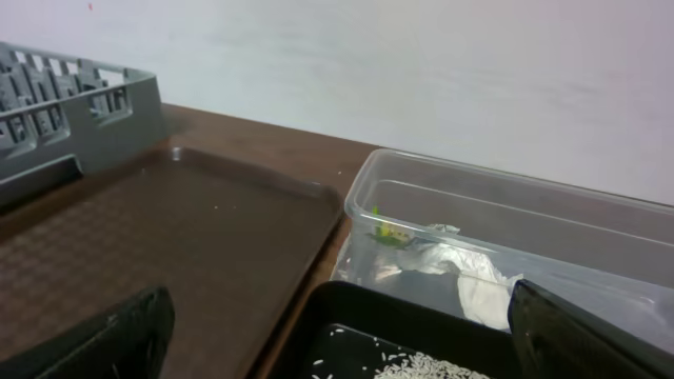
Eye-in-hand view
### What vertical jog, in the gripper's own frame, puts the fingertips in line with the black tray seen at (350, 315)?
139 millimetres down

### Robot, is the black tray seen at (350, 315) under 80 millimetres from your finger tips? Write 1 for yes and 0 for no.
0

